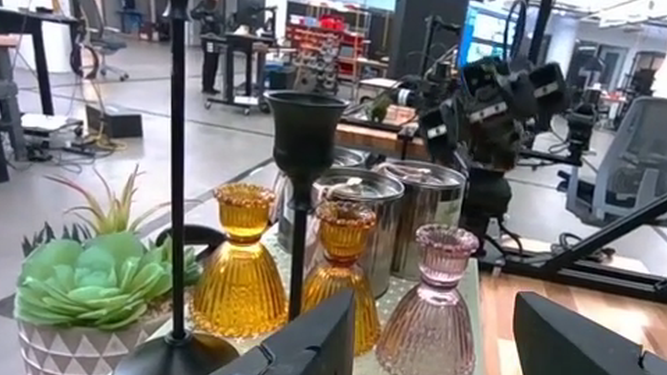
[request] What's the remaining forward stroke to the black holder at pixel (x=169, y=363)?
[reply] 10.9 cm
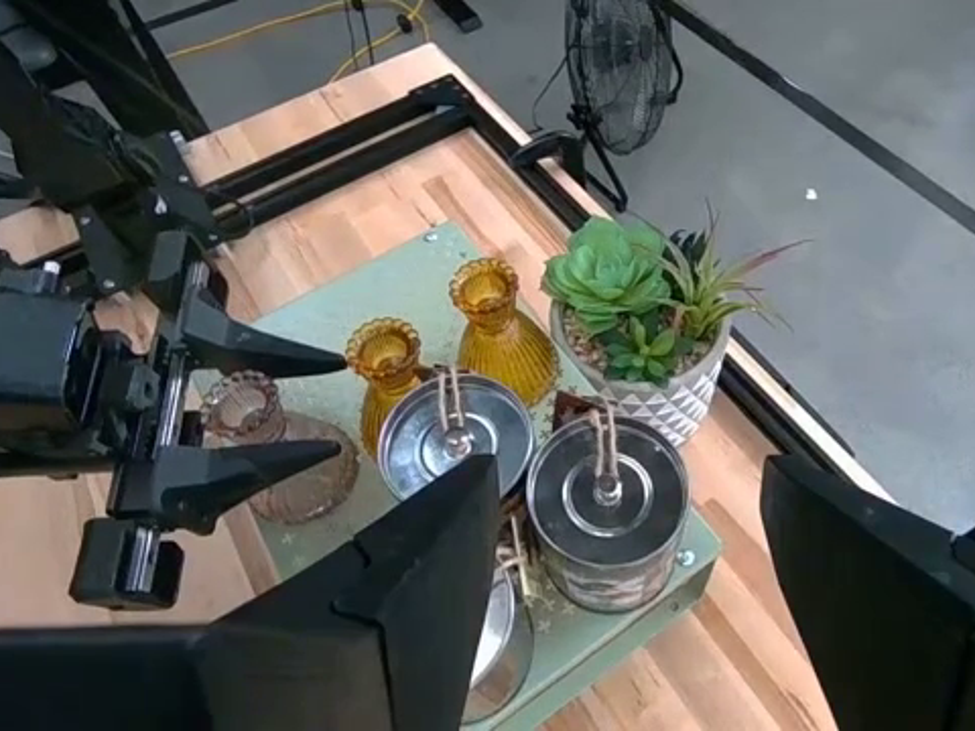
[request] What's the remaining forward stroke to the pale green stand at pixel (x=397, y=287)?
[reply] 38.2 cm
